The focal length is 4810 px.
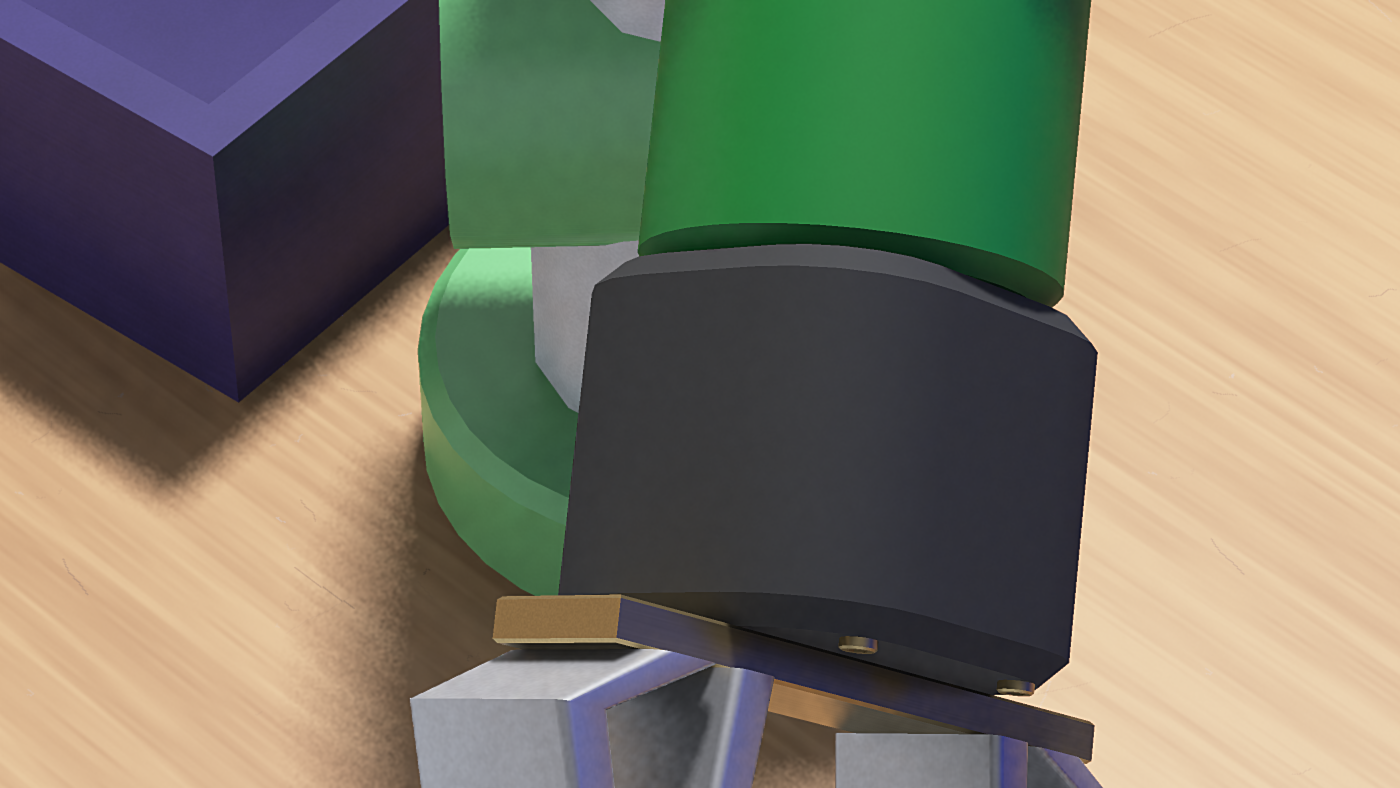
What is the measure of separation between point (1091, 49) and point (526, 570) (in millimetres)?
222

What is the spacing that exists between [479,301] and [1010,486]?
1.427 feet

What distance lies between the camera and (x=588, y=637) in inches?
23.47

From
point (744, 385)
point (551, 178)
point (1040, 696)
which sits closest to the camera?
point (744, 385)

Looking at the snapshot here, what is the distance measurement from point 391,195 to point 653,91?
0.165 metres

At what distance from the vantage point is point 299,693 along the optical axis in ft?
3.340

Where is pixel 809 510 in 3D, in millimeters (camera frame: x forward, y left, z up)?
(607, -14, -15)

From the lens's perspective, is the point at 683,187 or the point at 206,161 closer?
the point at 683,187

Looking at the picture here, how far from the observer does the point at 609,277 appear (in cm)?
63.6

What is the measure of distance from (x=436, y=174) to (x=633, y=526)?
488 millimetres

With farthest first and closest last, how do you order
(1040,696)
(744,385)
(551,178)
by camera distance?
(1040,696)
(551,178)
(744,385)

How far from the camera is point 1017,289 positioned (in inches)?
24.94

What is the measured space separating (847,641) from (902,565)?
0.039ft

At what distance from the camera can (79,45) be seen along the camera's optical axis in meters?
1.049

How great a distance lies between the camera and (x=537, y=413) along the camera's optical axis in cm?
102.7

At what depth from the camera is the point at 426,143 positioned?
1092 millimetres

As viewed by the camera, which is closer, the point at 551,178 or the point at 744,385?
the point at 744,385

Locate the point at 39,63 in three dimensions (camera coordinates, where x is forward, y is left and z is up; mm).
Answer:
(1046, 144, 72)

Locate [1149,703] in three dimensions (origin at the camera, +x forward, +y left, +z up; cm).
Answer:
(101.5, -9.5, -6.5)

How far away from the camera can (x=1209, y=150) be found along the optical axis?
1135 mm

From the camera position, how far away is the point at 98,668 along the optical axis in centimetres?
102.3

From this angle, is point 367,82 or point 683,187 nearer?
point 683,187

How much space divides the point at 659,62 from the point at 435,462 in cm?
40.0
